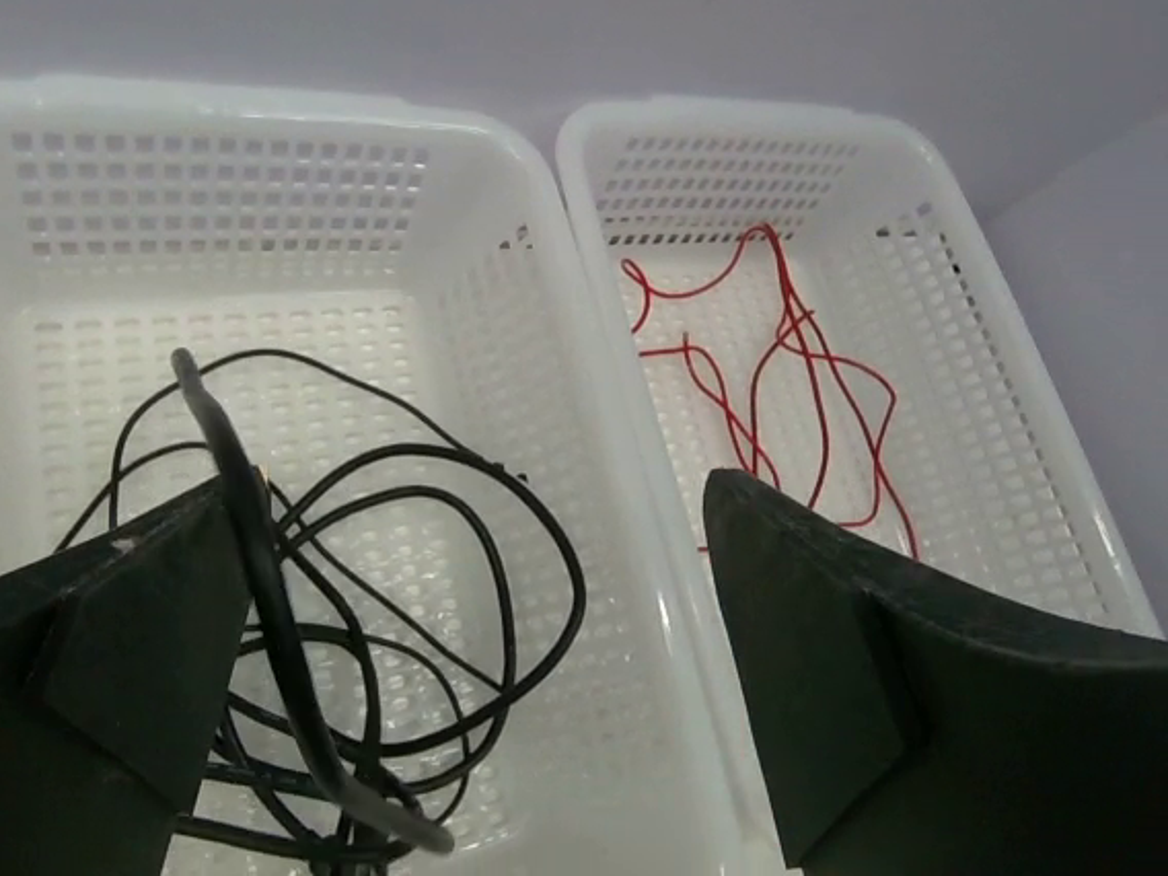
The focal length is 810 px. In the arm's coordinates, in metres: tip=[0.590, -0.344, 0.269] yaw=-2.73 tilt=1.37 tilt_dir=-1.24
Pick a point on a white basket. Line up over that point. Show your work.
White basket: pixel (60, 229)
Spot straight below the gripper: (299, 657)
Offset right in the picture ≈ -0.122 m
Offset up in the picture ≈ 0.155 m
Picture right, in the arm's axes = (cos(yaw), sin(yaw)) = (cos(-2.73), sin(-2.73)) = (-0.916, -0.400)
Picture up, in the arm's axes = (-sin(yaw), cos(yaw)) = (0.400, -0.916)
Move = offset right × picture right + offset up × picture up = -0.122 × (-0.916, -0.400) + 0.155 × (0.400, -0.916) = (0.174, -0.093) m
Goal = tip + move = (0.590, -0.344) + (0.174, -0.093) = (0.764, -0.437) m
Distance to move = √(0.174² + (-0.093)²) = 0.197 m
Lined up before the move (within 0.02 m)? 0.197 ≥ 0.02, so no
